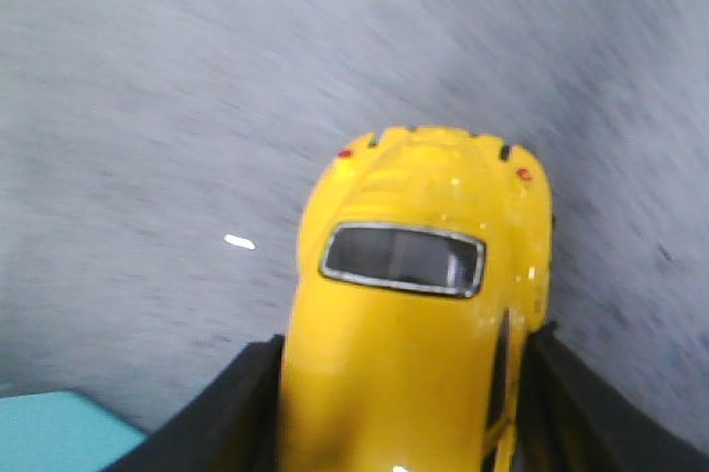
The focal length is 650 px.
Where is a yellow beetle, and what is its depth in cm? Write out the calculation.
Pixel: (425, 236)
Endpoints: (286, 344), (519, 372)
Size in pixels = √((519 − 286)² + (372 − 344)²) = 235 px
Physical size ≈ 4.0 cm
Depth = focal length × physical size / size in pixels = 650 × 4.0 / 235 = 11.1 cm
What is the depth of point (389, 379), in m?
0.101
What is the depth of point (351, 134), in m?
0.233
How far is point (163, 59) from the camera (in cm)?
26.6
